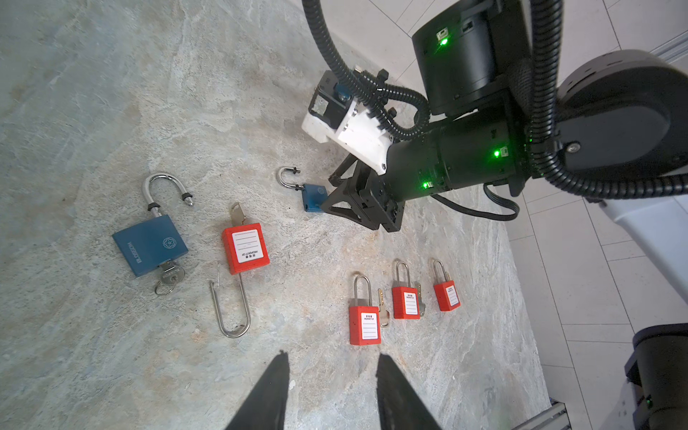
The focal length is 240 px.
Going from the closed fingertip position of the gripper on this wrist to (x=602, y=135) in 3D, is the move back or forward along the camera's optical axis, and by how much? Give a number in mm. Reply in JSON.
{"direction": "forward", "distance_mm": 37}

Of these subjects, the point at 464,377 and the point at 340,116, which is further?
the point at 464,377

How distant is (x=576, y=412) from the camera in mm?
597

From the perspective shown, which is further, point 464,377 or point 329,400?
point 464,377

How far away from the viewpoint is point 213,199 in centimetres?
27.2

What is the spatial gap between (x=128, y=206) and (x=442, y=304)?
1.556 ft

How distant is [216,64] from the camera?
0.323 m

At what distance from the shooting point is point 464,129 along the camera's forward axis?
0.191 meters

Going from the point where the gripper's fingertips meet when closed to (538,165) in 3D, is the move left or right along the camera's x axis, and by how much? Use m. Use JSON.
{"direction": "right", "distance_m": 0.133}

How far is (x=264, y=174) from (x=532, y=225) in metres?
0.821

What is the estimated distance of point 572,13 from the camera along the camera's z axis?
507 millimetres

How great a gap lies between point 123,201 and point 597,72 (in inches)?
14.61

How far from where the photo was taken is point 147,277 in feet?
0.722

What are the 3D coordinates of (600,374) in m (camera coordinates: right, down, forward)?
(0.648, 0.328, 0.577)

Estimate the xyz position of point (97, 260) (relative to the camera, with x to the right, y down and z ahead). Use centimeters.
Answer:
(-19.9, 2.5, 20.4)

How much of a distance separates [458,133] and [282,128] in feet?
0.811

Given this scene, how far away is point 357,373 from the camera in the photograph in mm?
314

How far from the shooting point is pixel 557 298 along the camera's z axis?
66.3 centimetres

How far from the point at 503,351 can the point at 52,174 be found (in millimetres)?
761

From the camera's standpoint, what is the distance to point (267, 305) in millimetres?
273

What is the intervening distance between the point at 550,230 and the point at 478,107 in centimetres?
74.7

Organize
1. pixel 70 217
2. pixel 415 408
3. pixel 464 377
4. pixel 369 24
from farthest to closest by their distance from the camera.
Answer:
pixel 369 24
pixel 464 377
pixel 70 217
pixel 415 408

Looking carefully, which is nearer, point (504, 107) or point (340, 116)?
point (504, 107)

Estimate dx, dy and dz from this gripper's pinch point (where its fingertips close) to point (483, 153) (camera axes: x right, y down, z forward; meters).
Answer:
(0.117, -0.105, 0.091)

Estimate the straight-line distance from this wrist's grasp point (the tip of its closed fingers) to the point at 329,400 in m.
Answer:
0.234

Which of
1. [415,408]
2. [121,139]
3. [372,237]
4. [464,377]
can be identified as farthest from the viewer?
[464,377]

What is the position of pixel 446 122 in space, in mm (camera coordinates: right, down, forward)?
(97, -84, 204)
